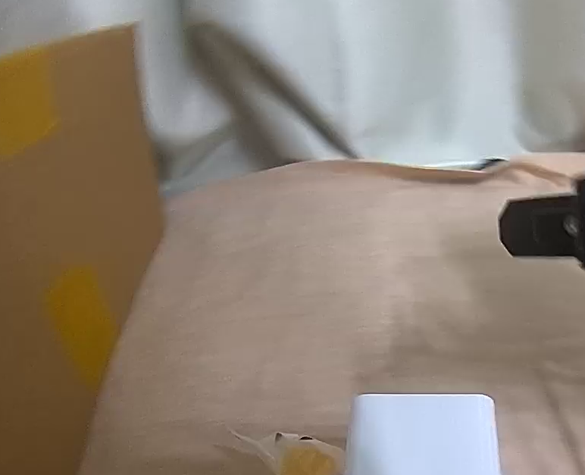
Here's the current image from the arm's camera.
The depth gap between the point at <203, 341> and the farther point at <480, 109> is 6 inches.
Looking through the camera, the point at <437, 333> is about 8 inches away.
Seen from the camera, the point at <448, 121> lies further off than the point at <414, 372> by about 8 inches.
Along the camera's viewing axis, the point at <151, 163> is 13 inches out.
